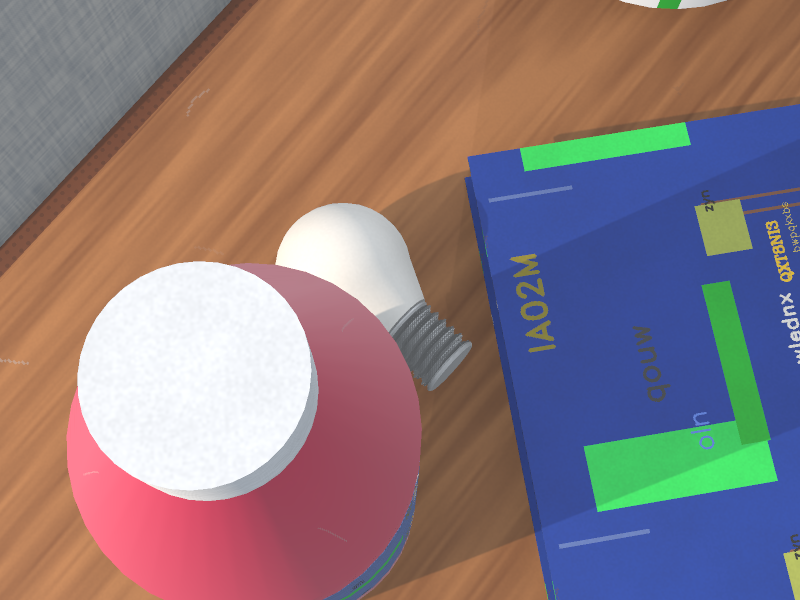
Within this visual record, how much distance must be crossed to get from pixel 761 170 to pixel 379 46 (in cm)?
11.4

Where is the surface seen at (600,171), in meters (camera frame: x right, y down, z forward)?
(0.054, -0.035, 0.304)

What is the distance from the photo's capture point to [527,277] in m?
0.30

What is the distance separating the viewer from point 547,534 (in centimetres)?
27.8

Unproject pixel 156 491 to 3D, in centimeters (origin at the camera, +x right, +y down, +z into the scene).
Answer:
(-3.5, 2.7, 16.2)

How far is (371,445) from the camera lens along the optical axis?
6.94 inches

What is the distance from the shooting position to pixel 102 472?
17.3 centimetres

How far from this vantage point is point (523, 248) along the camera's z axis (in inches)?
11.73

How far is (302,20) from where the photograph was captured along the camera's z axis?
0.33m

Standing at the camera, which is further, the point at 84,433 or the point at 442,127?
the point at 442,127

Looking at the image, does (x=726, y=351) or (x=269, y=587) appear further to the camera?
(x=726, y=351)

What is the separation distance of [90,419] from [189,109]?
19.7 cm

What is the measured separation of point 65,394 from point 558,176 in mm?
145

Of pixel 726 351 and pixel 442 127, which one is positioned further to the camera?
pixel 442 127

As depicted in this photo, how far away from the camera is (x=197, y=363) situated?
0.477ft

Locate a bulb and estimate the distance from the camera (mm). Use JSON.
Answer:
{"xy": [376, 280], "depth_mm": 279}

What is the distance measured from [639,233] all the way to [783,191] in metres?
0.04

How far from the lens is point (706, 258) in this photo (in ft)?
0.97
